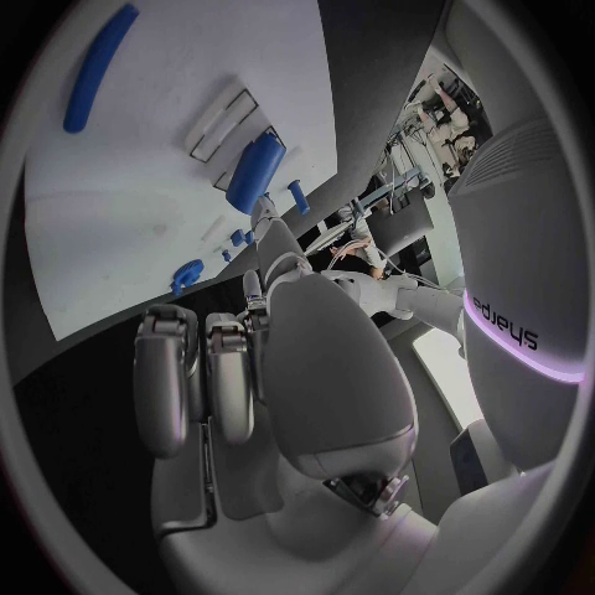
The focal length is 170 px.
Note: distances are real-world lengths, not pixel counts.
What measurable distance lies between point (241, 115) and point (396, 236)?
1.501 m

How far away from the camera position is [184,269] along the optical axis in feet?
0.836

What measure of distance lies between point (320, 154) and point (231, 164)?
0.514ft

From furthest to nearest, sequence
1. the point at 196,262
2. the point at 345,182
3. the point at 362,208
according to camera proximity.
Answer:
the point at 362,208 → the point at 345,182 → the point at 196,262

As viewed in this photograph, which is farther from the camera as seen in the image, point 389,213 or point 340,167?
point 389,213

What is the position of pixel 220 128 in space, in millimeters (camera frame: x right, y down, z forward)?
(-52, -97, 88)

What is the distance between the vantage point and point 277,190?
233mm

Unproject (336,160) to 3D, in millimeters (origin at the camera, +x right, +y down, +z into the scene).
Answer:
(80, -199, 257)

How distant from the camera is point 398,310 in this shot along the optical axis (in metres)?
0.444

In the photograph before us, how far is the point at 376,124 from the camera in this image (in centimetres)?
20.2

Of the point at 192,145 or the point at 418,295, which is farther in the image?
the point at 418,295

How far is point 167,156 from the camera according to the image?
88mm

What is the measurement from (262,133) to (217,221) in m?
0.137

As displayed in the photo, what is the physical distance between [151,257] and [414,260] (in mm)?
2907

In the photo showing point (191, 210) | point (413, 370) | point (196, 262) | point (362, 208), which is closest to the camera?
point (191, 210)

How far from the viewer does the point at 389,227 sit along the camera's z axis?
48.69 inches

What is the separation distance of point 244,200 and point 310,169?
160mm

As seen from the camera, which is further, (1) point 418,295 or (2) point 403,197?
(2) point 403,197

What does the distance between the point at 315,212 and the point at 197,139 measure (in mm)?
478

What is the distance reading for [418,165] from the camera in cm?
93.0

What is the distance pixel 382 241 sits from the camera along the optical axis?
4.193 feet

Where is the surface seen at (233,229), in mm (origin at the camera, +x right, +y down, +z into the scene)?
(-102, -94, 268)

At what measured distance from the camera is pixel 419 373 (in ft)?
4.630
